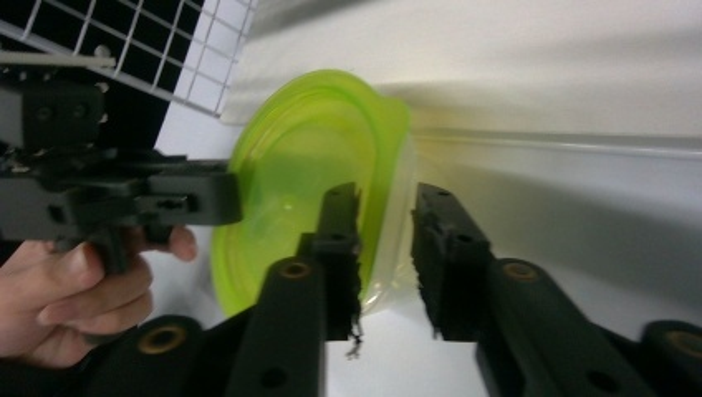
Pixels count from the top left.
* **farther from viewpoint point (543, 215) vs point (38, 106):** Point (38, 106)
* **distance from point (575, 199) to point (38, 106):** 250 mm
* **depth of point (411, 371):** 149 mm
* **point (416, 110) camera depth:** 164 mm
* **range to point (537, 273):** 69 mm
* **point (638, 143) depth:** 107 mm
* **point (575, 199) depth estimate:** 123 mm
